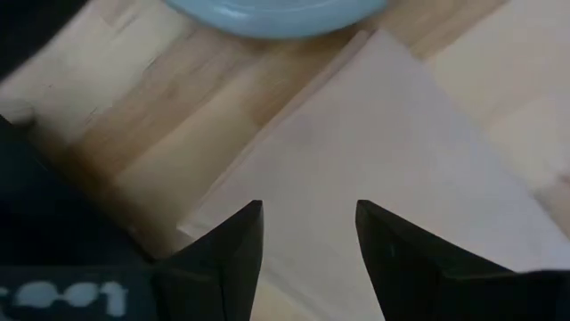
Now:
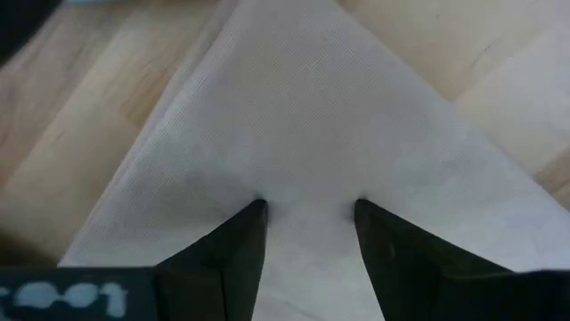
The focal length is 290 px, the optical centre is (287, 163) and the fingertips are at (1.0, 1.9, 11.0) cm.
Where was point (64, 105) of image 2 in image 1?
[208, 102]
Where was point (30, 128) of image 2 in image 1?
[176, 116]
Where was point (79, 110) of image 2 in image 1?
[218, 107]
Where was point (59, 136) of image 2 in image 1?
[196, 124]
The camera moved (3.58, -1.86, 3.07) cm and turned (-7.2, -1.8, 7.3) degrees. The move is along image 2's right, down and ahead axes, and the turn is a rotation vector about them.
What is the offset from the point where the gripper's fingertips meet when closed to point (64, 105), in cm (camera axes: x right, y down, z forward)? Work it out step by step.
Match in image 1: (208, 102)
Lens distortion: small
Corrected for the turn = (208, 102) rotated by (7.2, 1.8, -7.3) degrees = (206, 74)
Disparity in x = 206 − 64 = 142 px
Pixels from centre = 206 − 287 = -81 px
Depth = (focal length × move right − pixels from centre × move ahead) / disparity = (290 × 3.58 − (-81) × 3.07) / 142 = (1038.2 − (-248.67)) / 142 = 1286.87 / 142 = 9.1 cm
Right of the camera = (x − centre x) × depth / focal length = (64 − 287) × 9.1 / 290 = -7.0 cm
Down from the camera = (y − centre y) × depth / focal length = (105 − 163) × 9.1 / 290 = -1.8 cm
From the fingertips = (right, down, depth) − fingertips = (-7.0, -1.8, 9.1) − (1.0, 1.9, 11.0) = (-8.0, -3.7, -1.9) cm
Would the fingertips close on that exact spot? no
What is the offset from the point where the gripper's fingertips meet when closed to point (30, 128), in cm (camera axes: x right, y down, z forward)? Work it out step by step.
Match in image 1: (176, 116)
Lens distortion: small
Corrected for the turn = (176, 116) rotated by (7.2, 1.8, -7.3) degrees = (176, 93)
Disparity in x = 176 − 30 = 146 px
Pixels from centre = 176 − 287 = -111 px
Depth = (focal length × move right − pixels from centre × move ahead) / disparity = (290 × 3.58 − (-111) × 3.07) / 146 = (1038.2 − (-340.77)) / 146 = 1378.97 / 146 = 9.4 cm
Right of the camera = (x − centre x) × depth / focal length = (30 − 287) × 9.4 / 290 = -8.3 cm
Down from the camera = (y − centre y) × depth / focal length = (128 − 163) × 9.4 / 290 = -1.1 cm
From the fingertips = (right, down, depth) − fingertips = (-8.3, -1.1, 9.4) − (1.0, 1.9, 11.0) = (-9.3, -3.0, -1.6) cm
Would the fingertips close on that exact spot? no
